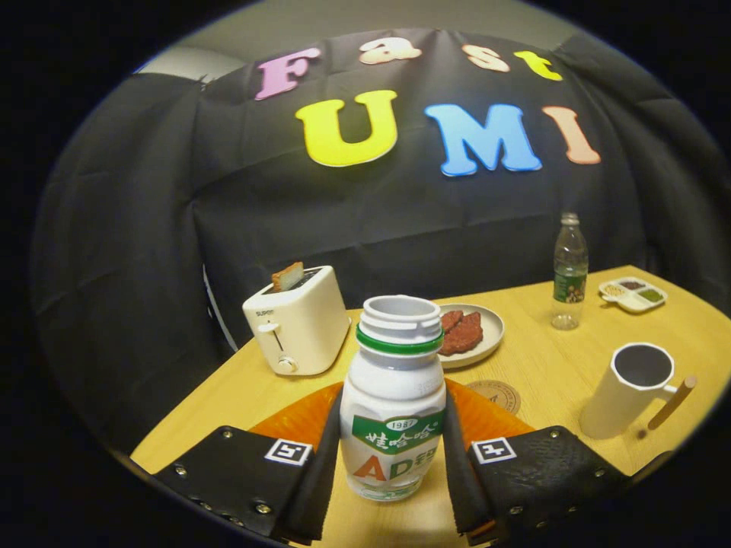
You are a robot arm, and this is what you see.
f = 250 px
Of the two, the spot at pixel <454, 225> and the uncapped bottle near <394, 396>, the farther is the spot at pixel <454, 225>.
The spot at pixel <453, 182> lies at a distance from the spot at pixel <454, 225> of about 137 mm.
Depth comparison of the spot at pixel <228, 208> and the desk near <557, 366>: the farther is the spot at pixel <228, 208>.
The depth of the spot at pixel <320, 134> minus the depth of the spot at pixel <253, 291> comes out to -146 mm.
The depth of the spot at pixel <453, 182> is 595 mm.
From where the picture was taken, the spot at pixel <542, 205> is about 569 mm away.
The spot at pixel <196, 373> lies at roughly 653 mm from the camera.
